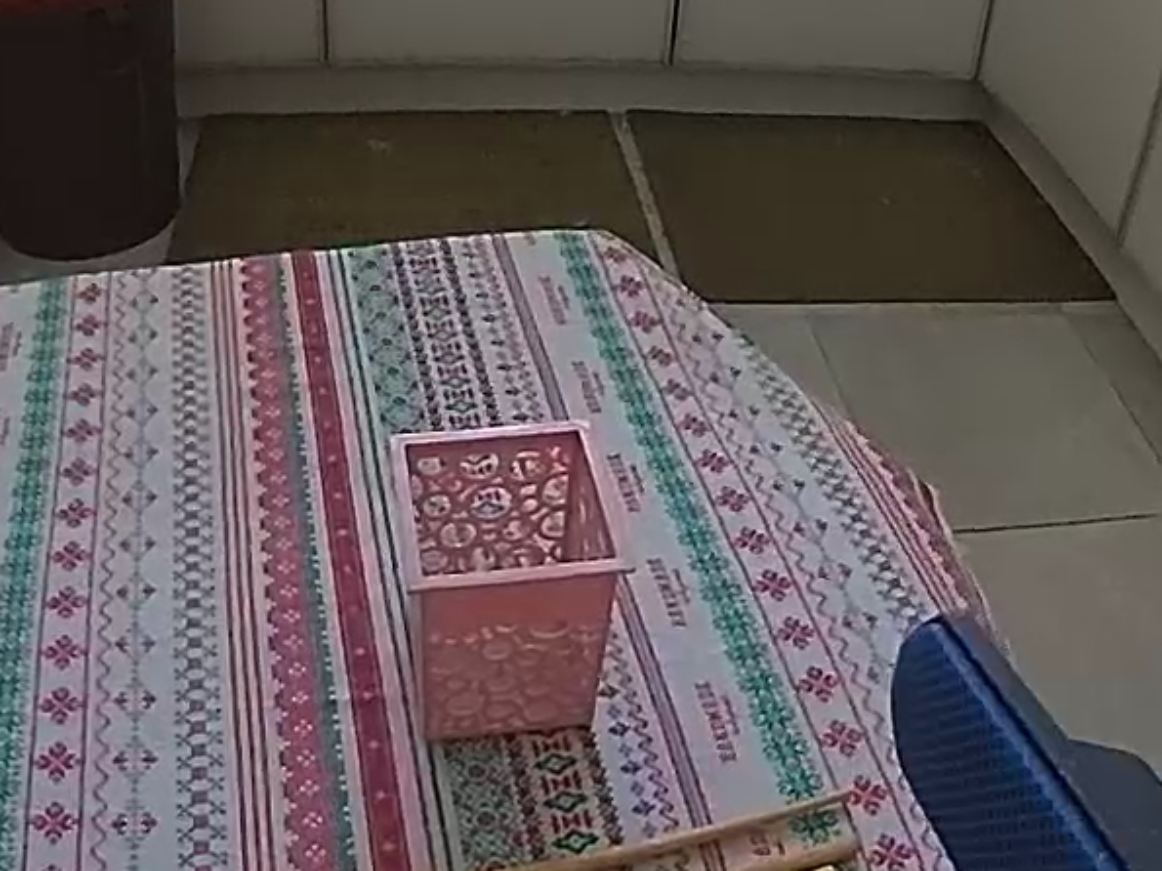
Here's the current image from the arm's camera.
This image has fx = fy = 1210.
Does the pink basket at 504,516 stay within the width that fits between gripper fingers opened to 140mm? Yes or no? Yes
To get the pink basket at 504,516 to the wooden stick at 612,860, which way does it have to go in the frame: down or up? Down
